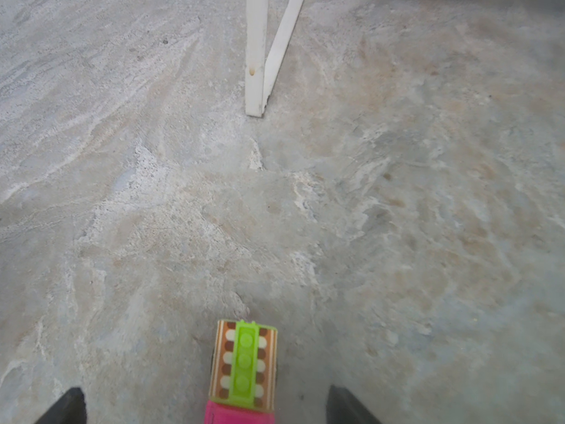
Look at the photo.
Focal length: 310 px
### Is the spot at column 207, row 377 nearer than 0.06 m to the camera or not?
no

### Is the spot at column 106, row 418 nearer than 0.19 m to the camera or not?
yes

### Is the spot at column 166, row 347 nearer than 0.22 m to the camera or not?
yes

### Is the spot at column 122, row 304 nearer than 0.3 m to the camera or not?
yes

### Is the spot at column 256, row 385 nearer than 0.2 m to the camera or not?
yes

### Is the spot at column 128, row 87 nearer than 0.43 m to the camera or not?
yes

